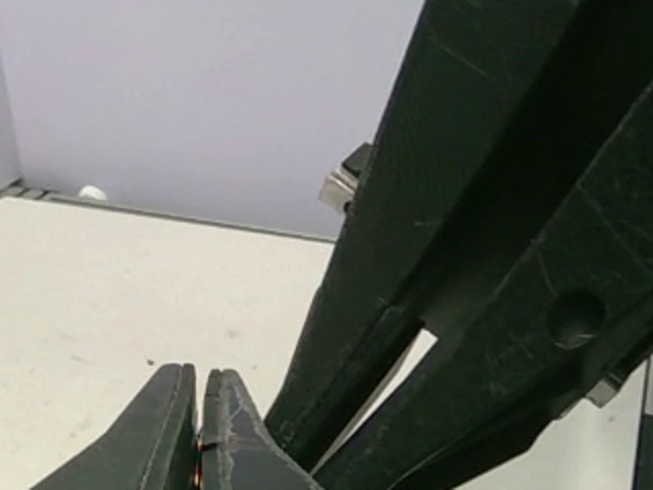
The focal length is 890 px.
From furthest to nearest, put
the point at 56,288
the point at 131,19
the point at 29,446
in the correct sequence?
the point at 131,19 > the point at 56,288 > the point at 29,446

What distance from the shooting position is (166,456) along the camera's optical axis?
100 mm

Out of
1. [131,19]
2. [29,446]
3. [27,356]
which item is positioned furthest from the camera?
[131,19]

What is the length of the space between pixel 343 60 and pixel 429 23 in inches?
29.74

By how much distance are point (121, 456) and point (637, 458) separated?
56.5cm

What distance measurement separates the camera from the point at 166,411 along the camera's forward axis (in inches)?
4.58

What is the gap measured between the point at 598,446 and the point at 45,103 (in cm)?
73.1

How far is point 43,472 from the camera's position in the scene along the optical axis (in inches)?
22.95

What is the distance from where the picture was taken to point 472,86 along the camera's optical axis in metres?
0.138

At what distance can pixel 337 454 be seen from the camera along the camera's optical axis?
156 mm

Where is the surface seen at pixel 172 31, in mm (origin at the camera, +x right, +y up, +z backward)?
(-164, 225, -931)

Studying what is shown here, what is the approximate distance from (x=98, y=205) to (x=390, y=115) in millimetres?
916

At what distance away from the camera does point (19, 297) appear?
0.799 metres

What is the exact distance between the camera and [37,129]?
105.1 cm

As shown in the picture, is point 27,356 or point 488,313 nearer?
point 488,313

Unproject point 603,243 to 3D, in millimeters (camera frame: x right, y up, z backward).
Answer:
(41, 0, -136)

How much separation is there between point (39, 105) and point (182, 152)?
19.7cm

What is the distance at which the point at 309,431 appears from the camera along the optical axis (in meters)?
0.156

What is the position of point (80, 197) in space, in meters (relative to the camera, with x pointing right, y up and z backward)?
(-0.297, 0.058, -1.042)

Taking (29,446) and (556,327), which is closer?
(556,327)

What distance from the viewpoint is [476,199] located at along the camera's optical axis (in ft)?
0.485

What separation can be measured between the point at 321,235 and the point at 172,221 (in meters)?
0.163
